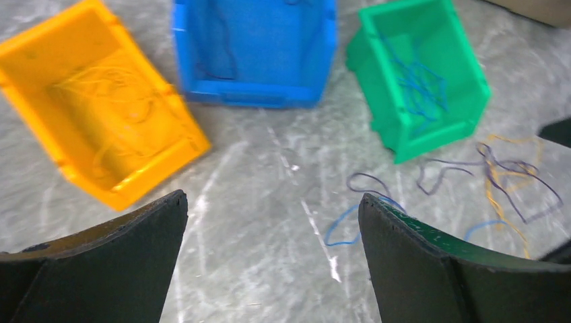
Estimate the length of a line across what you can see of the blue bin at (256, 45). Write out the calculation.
Physical size ≈ 15.0 cm
Opposite edges: (176, 54), (333, 54)
Size in pixels = 333 - 176 = 157 px
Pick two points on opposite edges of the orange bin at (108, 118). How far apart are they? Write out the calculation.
Physical size ≈ 11.9 cm
Opposite edges: (41, 143), (149, 64)
Size in pixels = sqrt((149 - 41)^2 + (143 - 64)^2) = 134 px
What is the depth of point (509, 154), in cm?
41.9
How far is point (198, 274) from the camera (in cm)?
33.3
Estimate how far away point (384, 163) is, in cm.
38.7
